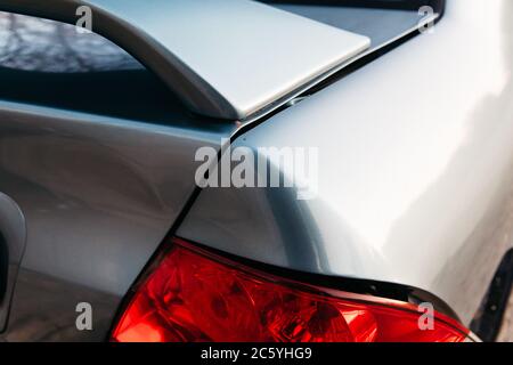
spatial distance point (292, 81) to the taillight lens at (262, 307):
23 cm
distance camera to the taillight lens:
91 cm
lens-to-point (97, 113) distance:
96 cm
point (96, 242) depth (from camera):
97 cm
